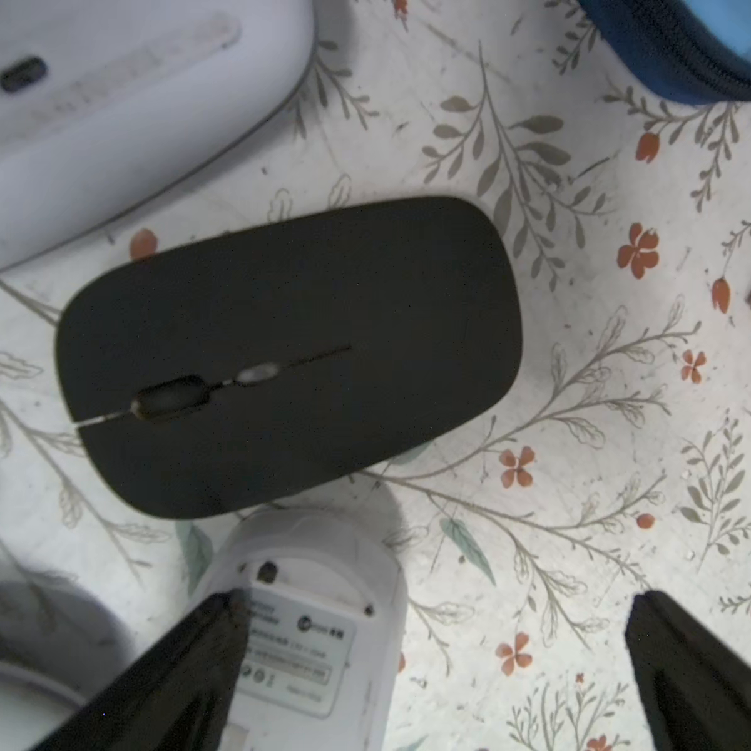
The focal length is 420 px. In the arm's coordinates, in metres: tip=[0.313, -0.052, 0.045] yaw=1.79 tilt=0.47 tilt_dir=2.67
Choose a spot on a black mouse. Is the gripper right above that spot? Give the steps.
Black mouse: at (271, 355)
Where the gripper would land: (396, 538)
Error right in the image ≈ -0.032 m
Error up in the image ≈ 0.054 m
Image right, in the arm's axes = (cos(yaw), sin(yaw)) = (cos(1.79), sin(1.79)) = (-0.217, 0.976)
Image up, in the arm's axes = (-sin(yaw), cos(yaw)) = (-0.976, -0.217)
Move = error right * image right + error up * image up = -0.032 * (-0.217, 0.976) + 0.054 * (-0.976, -0.217) = (-0.046, -0.043) m
Goal = tip + move = (0.313, -0.052) + (-0.046, -0.043) = (0.267, -0.095) m
Distance to move = sqrt((-0.046)^2 + (-0.043)^2) = 0.063 m
Lined up (within 0.02 m)? 0.063 >= 0.02, so no
